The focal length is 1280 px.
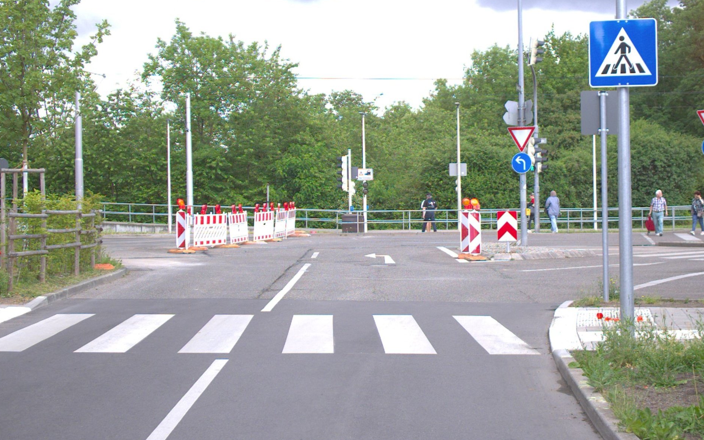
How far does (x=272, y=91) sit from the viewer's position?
236ft

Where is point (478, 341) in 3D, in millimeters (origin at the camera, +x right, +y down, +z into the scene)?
(1360, 1292, 13720)

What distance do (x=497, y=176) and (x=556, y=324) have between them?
49.2 m

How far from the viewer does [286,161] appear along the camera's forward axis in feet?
219

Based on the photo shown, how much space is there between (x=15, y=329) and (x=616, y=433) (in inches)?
339

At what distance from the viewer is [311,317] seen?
640 inches

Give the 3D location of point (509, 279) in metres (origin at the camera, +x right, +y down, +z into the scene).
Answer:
(3.00, 1.13, 24.35)

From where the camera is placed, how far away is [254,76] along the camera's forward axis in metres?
66.0

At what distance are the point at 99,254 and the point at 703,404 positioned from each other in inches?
643

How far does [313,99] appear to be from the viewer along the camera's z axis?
6878 cm

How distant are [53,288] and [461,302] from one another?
6148mm

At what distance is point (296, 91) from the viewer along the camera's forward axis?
66.4 metres

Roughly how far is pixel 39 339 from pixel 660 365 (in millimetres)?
6791

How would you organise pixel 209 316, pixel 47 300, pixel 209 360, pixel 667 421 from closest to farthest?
pixel 667 421, pixel 209 360, pixel 209 316, pixel 47 300

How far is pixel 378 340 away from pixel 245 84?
54.2 meters

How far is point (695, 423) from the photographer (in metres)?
7.87

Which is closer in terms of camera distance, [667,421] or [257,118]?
[667,421]

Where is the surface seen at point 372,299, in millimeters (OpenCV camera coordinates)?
(305, 1193, 19324)

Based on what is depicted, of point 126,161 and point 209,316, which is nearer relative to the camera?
point 209,316

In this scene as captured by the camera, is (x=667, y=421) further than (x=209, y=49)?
No

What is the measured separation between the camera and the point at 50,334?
14.0m

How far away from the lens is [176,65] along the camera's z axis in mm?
68551

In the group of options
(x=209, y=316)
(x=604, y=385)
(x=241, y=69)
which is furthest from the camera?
(x=241, y=69)
